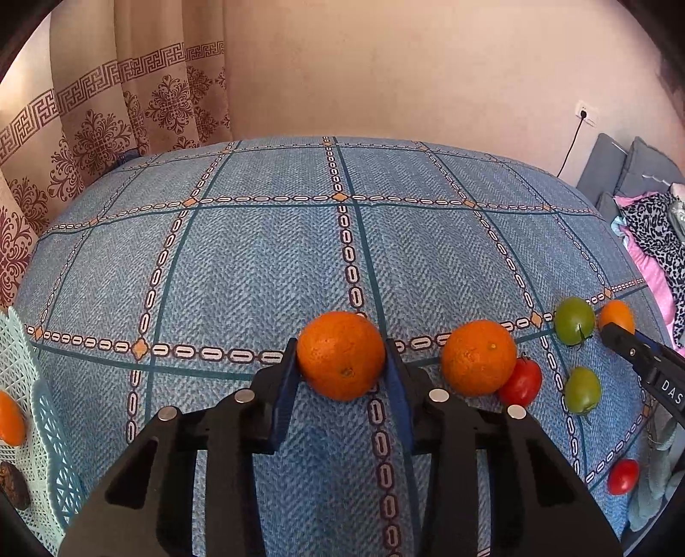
Prompt: depth of the red tomato seen at (521, 382)
Response: 101 mm

Prompt: For the large orange seen at (341, 358) and the blue checked cloth seen at (266, 266), whose distance to the camera is larger?
Response: the blue checked cloth

Prompt: Which one is less deep in the scene, point (287, 112) or point (359, 63)?
Response: point (359, 63)

Prompt: Given point (302, 326) and point (348, 363), return the one closer to the camera.
Response: point (348, 363)

